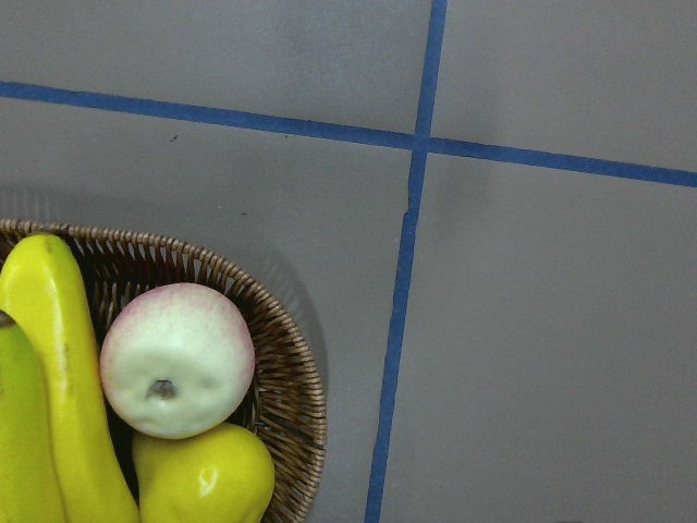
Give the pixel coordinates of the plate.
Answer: I can't answer that: there isn't a plate in the photo.
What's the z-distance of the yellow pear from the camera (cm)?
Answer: Around 26.4 centimeters
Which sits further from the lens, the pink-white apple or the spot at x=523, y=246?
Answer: The spot at x=523, y=246
